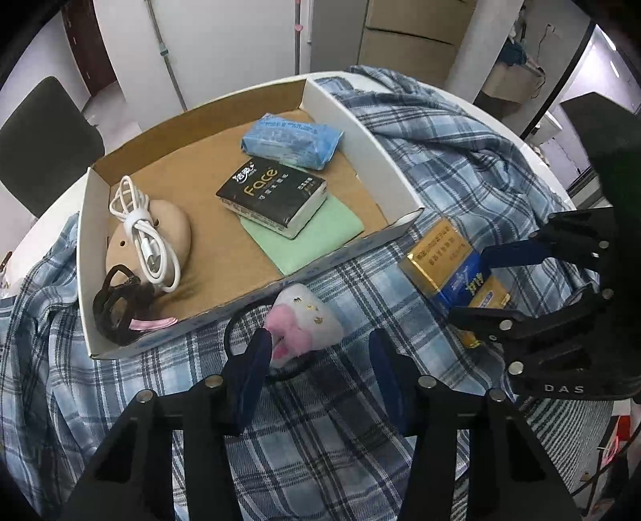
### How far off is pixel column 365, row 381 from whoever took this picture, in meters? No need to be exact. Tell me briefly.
The depth of pixel column 365, row 381 is 0.15 meters.

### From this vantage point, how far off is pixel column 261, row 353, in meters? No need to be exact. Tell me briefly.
Measured from the camera, pixel column 261, row 353 is 0.10 meters away.

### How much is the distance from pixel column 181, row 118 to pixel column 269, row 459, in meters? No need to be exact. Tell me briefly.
A string stretched from pixel column 181, row 118 to pixel column 269, row 459 would measure 0.29 meters.

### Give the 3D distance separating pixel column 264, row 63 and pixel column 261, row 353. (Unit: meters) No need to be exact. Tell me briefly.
Measured in 3D, the distance from pixel column 264, row 63 to pixel column 261, row 353 is 1.37 meters.

